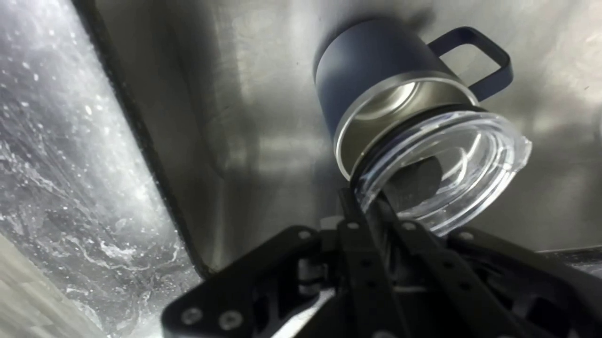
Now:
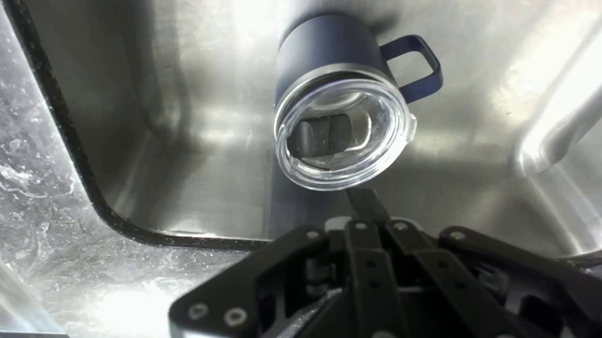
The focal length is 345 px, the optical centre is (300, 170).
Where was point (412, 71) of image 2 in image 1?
[477, 68]
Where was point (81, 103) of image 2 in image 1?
[174, 168]
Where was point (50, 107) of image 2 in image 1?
[156, 182]
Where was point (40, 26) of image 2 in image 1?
[141, 103]
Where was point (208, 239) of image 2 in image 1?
hidden
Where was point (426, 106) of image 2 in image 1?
[493, 99]
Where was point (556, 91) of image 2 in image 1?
out of view
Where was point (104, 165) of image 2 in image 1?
[197, 224]
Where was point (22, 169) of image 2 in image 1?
[127, 245]
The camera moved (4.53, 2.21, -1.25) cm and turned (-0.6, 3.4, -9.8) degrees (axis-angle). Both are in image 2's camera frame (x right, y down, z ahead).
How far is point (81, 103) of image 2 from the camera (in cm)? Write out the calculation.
Match in image 1: (174, 168)
Lens distortion: small
Corrected for the turn = (174, 168) rotated by (0.6, -3.4, 9.8) degrees = (153, 141)
Shift in x = 153 - 81 = 72 px
Pixels from centre = 153 - 300 = -147 px
Depth = (focal length * move right - pixels from centre * move ahead) / shift = (345 * 4.53 - (-147) * (-1.25)) / 72 = (1562.85 - 183.75) / 72 = 1379.1 / 72 = 19.2 cm
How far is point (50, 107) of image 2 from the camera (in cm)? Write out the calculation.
Match in image 1: (156, 182)
Lens distortion: small
Corrected for the turn = (156, 182) rotated by (0.6, -3.4, 9.8) degrees = (132, 152)
Shift in x = 132 - 50 = 82 px
Pixels from centre = 132 - 300 = -168 px
Depth = (focal length * move right - pixels from centre * move ahead) / shift = (345 * 4.53 - (-168) * (-1.25)) / 82 = (1562.85 - 210) / 82 = 1352.85 / 82 = 16.5 cm
